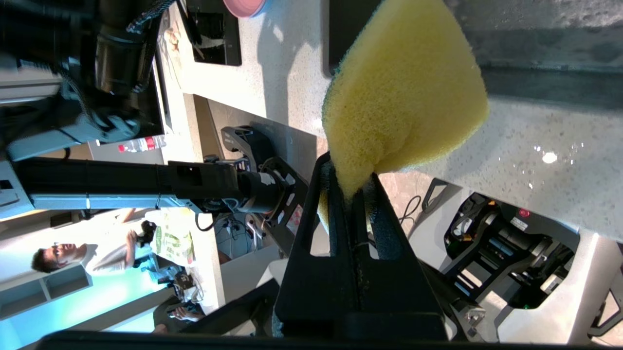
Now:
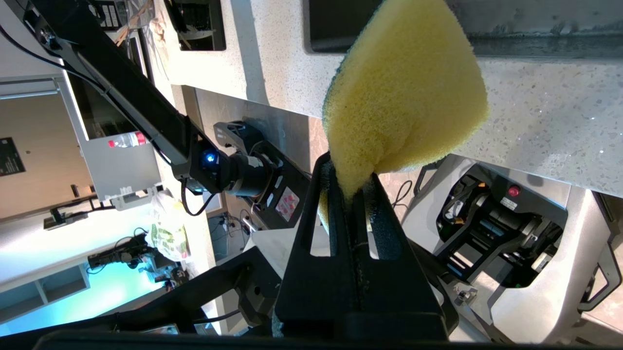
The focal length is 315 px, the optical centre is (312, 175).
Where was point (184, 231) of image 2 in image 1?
[190, 237]
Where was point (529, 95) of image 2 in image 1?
[557, 142]
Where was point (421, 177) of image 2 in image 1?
[429, 192]
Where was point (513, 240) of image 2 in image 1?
[523, 260]
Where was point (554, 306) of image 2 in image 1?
[563, 330]
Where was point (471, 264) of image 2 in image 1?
[480, 284]
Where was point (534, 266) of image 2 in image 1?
[543, 287]
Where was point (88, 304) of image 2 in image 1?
[91, 301]
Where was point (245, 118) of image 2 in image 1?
[252, 123]
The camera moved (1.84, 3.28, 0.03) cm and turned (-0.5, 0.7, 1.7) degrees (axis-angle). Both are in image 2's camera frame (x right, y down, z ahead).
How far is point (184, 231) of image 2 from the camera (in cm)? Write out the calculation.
In image 1: (190, 237)
Lens distortion: small
Corrected for the turn = (190, 237) rotated by (0.5, -0.7, -1.7) degrees = (188, 238)
Shift in y = 238 - 231 = 7 px, too small to triangulate
Depth by eye ≈ 163.0 cm
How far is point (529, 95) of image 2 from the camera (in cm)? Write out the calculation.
In image 1: (557, 142)
Lens distortion: small
Corrected for the turn = (557, 142) rotated by (0.5, -0.7, -1.7) degrees = (550, 132)
Shift in y = 132 - 95 = 37 px
Pixels from centre = 132 - 175 = -43 px
Depth = (focal length · move down - pixels from centre · move ahead) / shift = (315 · 3.28 - (-43) · 0.03) / 37 = (1033.2 - (-1.29)) / 37 = 1034.49 / 37 = 28.0 cm
